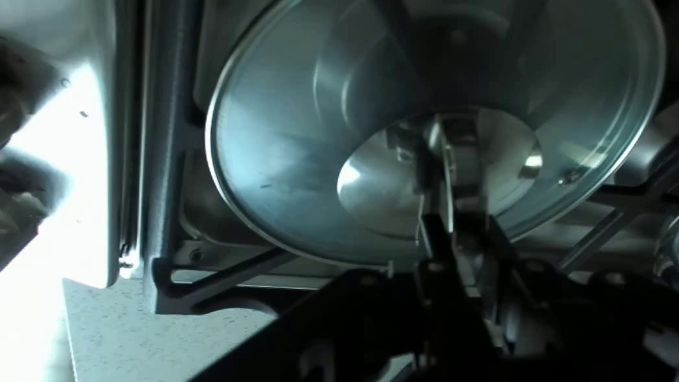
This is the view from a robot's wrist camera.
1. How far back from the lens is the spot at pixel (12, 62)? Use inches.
7.3 in
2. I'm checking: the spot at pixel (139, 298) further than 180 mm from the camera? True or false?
true
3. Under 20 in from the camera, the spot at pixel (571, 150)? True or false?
true
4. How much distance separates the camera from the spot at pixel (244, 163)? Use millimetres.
185 mm
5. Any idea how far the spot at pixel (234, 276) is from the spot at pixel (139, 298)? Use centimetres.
12.2 cm
